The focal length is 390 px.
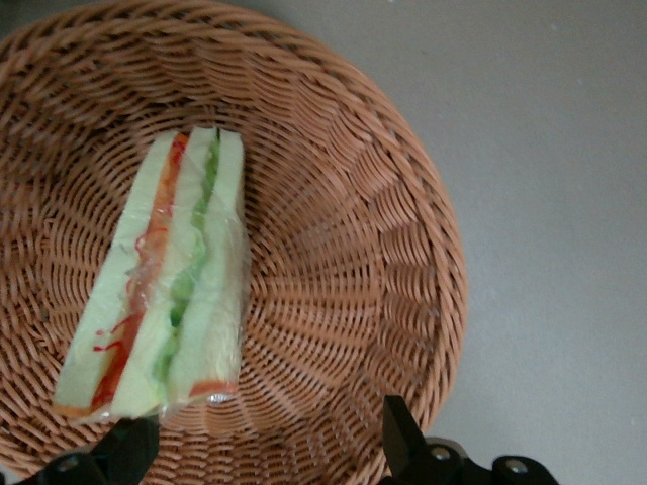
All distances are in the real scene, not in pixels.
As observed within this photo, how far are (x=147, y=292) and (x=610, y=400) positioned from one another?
29.2 centimetres

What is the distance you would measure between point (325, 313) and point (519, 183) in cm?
14.0

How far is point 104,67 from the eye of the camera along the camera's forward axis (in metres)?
0.191

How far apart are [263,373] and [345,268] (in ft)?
0.283

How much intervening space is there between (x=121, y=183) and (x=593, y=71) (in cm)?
27.6

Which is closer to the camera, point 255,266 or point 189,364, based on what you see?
point 189,364

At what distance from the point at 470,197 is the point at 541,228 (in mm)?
48

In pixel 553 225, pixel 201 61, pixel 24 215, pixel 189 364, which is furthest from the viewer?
pixel 553 225

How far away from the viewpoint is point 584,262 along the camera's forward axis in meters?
0.241

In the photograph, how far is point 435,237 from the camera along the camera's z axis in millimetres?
194

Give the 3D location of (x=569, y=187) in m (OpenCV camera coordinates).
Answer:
(0.145, -0.036, 0.233)

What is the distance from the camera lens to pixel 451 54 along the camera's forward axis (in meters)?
0.220

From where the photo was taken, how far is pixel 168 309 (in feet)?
0.516

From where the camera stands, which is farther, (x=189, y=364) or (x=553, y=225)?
(x=553, y=225)

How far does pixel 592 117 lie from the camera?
22.4cm

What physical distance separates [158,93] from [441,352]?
0.203 m

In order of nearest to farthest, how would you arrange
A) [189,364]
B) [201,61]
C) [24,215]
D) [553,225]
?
[189,364] < [201,61] < [24,215] < [553,225]

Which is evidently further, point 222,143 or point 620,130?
point 620,130

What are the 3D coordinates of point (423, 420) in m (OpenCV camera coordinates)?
(0.052, 0.093, 0.211)

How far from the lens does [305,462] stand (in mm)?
239

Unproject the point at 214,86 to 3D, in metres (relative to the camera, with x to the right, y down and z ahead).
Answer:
(-0.059, -0.086, 0.208)

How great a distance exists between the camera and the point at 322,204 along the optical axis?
0.227 metres

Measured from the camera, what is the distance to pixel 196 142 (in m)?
0.192
